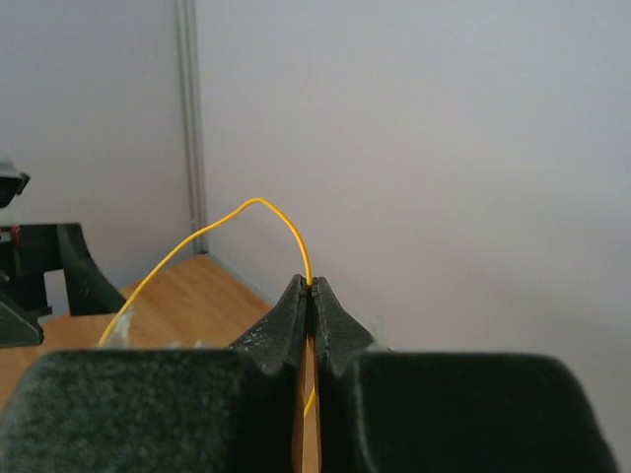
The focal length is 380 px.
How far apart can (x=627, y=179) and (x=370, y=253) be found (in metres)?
0.390

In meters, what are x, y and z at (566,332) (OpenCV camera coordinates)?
(0.346, 0.134, 0.517)

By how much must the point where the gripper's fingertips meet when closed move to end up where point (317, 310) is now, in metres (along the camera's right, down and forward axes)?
(0.008, 0.003, -0.038)

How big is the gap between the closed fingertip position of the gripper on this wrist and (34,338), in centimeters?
26.7

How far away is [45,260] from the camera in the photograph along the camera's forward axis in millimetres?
390

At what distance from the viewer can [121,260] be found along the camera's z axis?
958 mm

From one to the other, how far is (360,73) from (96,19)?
51.7 centimetres

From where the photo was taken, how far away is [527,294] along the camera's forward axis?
21.03 inches

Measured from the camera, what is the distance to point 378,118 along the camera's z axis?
23.57 inches

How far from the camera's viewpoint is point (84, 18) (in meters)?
0.695

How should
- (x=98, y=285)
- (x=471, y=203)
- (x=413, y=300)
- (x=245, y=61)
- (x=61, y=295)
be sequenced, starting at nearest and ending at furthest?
(x=98, y=285) → (x=471, y=203) → (x=413, y=300) → (x=245, y=61) → (x=61, y=295)

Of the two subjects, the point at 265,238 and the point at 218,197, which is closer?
the point at 265,238

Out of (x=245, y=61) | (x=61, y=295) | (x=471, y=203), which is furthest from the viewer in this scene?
(x=61, y=295)

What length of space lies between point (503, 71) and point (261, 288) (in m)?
0.734

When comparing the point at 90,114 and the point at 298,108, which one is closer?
the point at 298,108

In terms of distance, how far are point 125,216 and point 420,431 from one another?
3.286ft

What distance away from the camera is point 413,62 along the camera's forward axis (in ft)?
1.742

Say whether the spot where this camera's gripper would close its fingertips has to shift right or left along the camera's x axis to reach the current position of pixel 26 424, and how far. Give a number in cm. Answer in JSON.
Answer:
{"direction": "left", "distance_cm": 1.6}

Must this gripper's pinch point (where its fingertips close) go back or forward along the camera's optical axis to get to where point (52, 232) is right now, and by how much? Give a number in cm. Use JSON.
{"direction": "forward", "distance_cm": 25.1}

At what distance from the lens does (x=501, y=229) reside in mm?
528

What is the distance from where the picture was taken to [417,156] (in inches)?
22.68

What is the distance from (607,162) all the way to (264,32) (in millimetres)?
578

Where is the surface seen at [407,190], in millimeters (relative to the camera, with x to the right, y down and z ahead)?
(151, -69, 608)

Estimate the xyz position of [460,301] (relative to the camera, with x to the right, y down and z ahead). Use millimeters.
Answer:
(237, 107, 612)

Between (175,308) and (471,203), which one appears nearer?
(471,203)

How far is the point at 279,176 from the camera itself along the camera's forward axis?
31.65 inches

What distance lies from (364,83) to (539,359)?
0.615 meters
